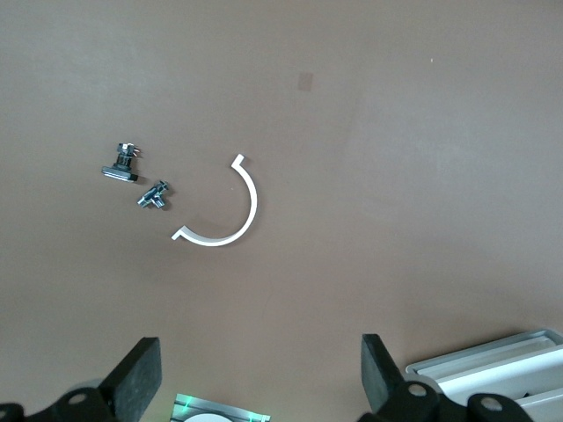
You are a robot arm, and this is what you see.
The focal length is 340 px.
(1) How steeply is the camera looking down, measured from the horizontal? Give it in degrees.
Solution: 81°
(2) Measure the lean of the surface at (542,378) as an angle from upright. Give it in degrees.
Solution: 68°
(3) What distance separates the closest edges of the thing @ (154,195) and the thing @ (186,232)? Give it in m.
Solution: 0.05 metres
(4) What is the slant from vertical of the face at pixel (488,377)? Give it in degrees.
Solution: 88°
